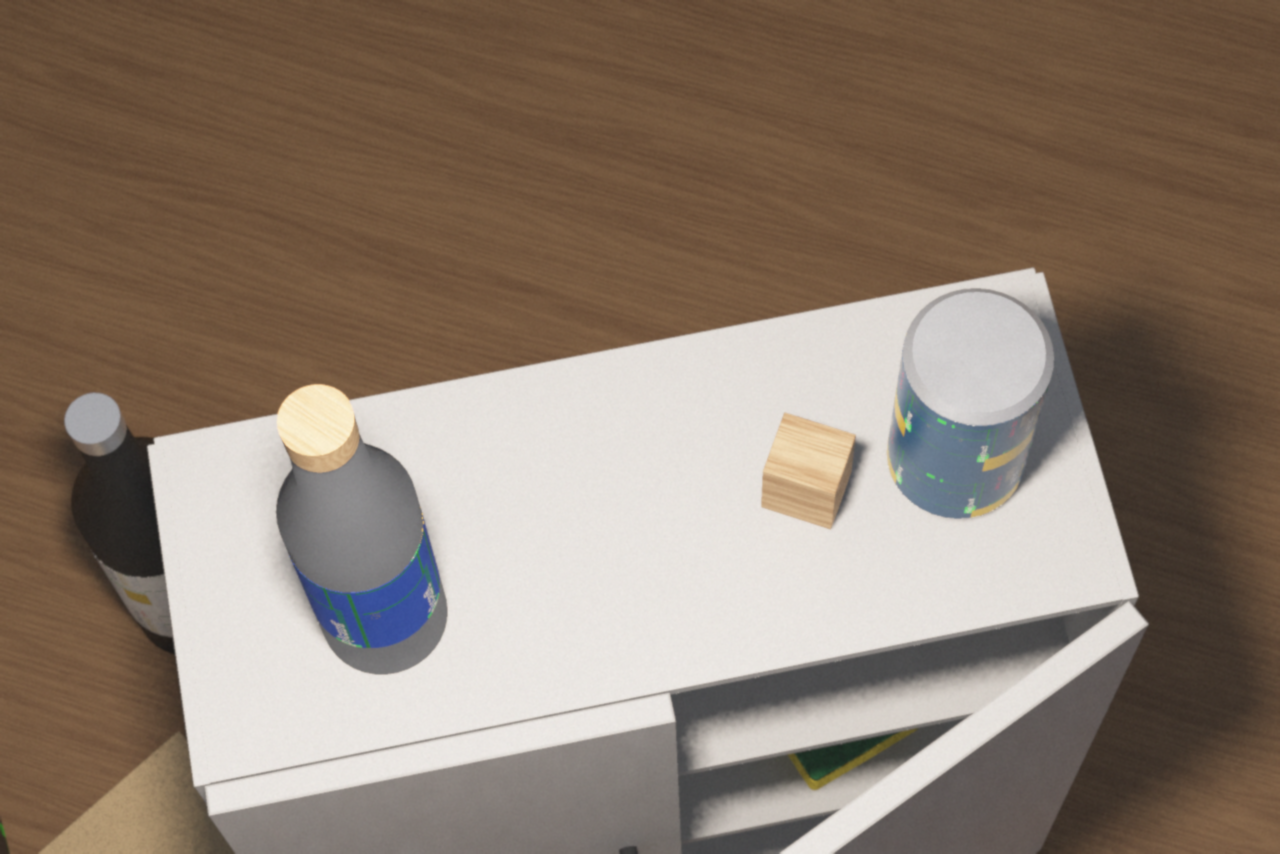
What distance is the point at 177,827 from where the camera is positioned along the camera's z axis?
5.259ft

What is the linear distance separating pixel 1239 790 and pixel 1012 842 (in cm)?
19.8

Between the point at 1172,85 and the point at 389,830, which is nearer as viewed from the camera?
the point at 389,830

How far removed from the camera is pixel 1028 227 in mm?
1782

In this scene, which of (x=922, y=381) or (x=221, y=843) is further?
(x=221, y=843)

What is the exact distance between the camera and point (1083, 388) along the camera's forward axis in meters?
1.73

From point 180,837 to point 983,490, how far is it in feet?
2.10

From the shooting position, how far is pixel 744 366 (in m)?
1.27

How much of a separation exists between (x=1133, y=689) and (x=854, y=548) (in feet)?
1.59

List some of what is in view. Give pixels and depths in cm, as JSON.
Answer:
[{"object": "can", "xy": [967, 402], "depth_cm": 112.3}, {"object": "block", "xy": [807, 470], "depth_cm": 119.4}]

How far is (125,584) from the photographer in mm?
1557

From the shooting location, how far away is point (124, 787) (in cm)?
161.4

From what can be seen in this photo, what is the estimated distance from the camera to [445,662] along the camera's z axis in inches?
47.66

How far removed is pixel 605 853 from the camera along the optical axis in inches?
54.96

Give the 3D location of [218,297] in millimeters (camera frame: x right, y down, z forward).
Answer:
(-289, -89, 1777)

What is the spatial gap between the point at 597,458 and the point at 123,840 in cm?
52.0

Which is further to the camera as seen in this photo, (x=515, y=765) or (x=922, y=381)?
(x=515, y=765)

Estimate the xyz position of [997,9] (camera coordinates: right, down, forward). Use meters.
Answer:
(0.255, -0.298, 1.851)
